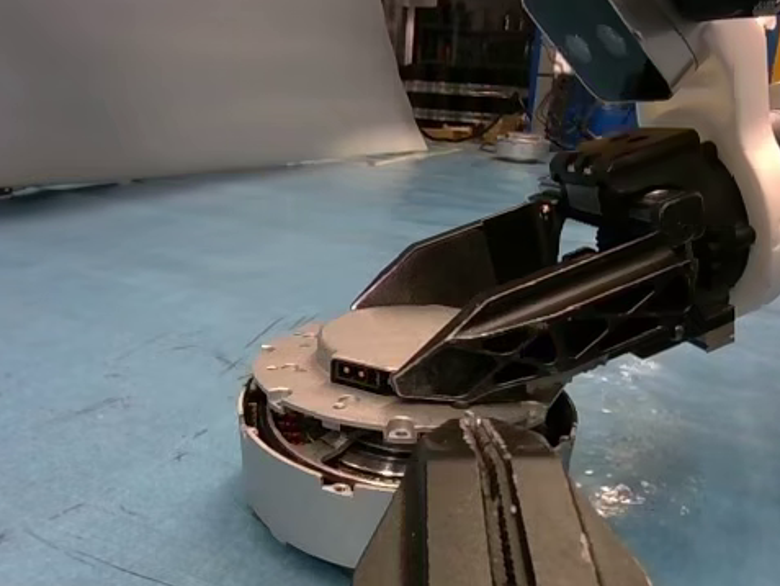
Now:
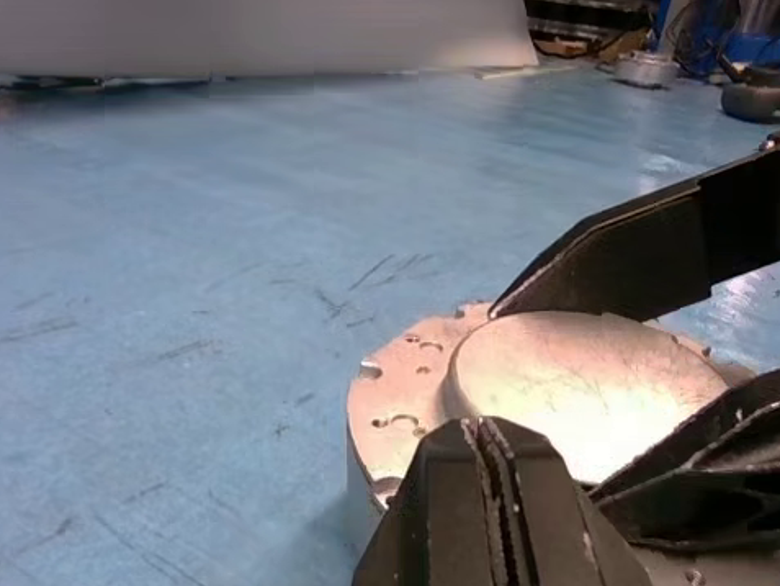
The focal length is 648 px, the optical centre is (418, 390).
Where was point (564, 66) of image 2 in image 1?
[452, 149]
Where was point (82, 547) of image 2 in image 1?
[15, 551]
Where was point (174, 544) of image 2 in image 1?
[91, 542]
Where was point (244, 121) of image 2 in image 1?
[150, 218]
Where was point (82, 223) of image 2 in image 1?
[1, 314]
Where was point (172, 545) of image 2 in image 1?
[90, 543]
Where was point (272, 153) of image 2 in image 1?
[176, 243]
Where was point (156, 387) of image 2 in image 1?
[73, 435]
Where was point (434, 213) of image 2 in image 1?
[321, 282]
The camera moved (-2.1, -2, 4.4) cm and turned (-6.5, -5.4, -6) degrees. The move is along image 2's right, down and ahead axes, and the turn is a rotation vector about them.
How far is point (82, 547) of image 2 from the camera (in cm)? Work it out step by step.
Match in image 1: (15, 551)
Lens distortion: small
With the camera's turn undone = (15, 551) rotated by (6.5, 5.4, 6) degrees = (91, 432)
Disparity in y = 432 - 547 = -115 px
Pixels from centre = 432 - 390 = 42 px
Depth = (focal length × move down - pixels from centre × move ahead) / disparity = (648 × (-2) - 42 × 4.4) / (-115) = (-1296 - 184.8) / (-115) = -1480.8 / (-115) = 12.9 cm
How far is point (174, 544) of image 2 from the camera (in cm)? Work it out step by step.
Match in image 1: (91, 542)
Lens distortion: small
With the camera's turn undone = (91, 542) rotated by (6.5, 5.4, 6) degrees = (160, 432)
Disparity in y = 432 - 544 = -112 px
Pixels from centre = 432 - 390 = 42 px
Depth = (focal length × move down - pixels from centre × move ahead) / disparity = (648 × (-2) - 42 × 4.4) / (-112) = (-1296 - 184.8) / (-112) = -1480.8 / (-112) = 13.2 cm
